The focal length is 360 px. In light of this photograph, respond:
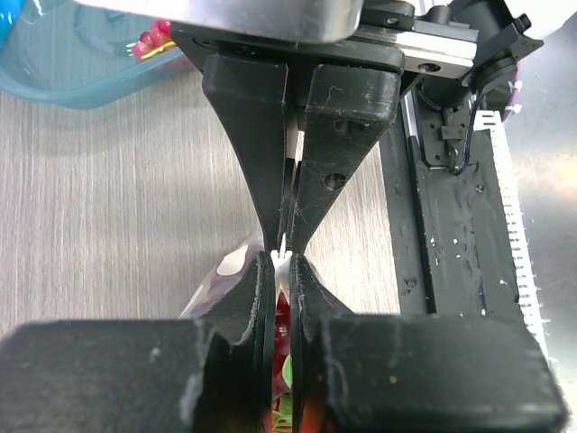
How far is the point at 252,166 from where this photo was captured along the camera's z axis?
0.424 ft

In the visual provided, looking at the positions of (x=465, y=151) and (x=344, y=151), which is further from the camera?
(x=465, y=151)

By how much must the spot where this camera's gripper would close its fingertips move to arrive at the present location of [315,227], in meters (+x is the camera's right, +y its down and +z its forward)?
(0.015, -0.014, 0.001)

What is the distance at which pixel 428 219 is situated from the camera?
42.0cm

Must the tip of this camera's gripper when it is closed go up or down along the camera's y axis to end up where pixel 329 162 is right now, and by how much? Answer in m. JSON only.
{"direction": "up", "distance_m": 0.037}

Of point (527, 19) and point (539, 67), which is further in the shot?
point (539, 67)

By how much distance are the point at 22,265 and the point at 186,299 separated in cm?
17.1

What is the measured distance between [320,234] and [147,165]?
20.9 centimetres

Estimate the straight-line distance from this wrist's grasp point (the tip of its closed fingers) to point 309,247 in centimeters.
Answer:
25.1

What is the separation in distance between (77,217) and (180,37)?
0.349m

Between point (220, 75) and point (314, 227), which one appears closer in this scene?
point (220, 75)

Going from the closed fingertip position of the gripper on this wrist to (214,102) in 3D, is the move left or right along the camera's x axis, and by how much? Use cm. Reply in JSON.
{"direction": "left", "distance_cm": 1.8}

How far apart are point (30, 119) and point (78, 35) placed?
0.116m

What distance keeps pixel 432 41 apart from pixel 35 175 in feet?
1.384

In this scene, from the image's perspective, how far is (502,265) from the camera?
1.370ft

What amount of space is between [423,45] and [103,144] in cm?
38.7

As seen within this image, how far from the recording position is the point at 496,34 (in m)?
0.308

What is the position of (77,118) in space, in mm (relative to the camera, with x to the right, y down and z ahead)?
(-238, -113, 395)

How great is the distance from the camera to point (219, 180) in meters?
0.401

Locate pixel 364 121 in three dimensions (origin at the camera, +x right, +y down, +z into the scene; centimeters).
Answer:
(2.0, -2.6, 9.4)

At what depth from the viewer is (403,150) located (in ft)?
1.444

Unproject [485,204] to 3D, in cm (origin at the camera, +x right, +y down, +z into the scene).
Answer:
(24.0, -1.7, 43.0)

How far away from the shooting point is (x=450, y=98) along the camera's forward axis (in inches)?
16.35

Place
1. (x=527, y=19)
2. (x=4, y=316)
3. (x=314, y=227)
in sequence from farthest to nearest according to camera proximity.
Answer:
1. (x=4, y=316)
2. (x=527, y=19)
3. (x=314, y=227)

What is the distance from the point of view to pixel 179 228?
0.385 m

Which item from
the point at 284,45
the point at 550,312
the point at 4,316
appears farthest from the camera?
the point at 550,312

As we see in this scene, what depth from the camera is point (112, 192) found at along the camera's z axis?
38.4 cm
